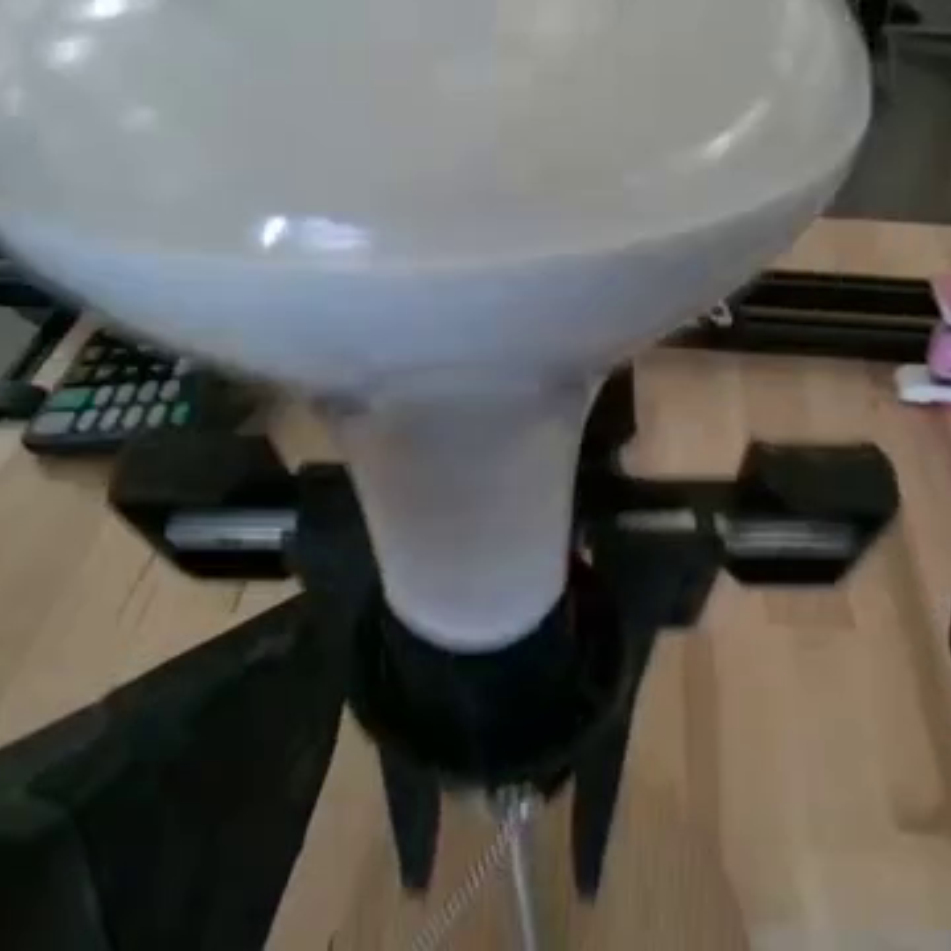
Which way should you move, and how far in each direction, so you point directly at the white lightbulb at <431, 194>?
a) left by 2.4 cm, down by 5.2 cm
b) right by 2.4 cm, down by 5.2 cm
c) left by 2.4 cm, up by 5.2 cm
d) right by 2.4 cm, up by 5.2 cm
c)

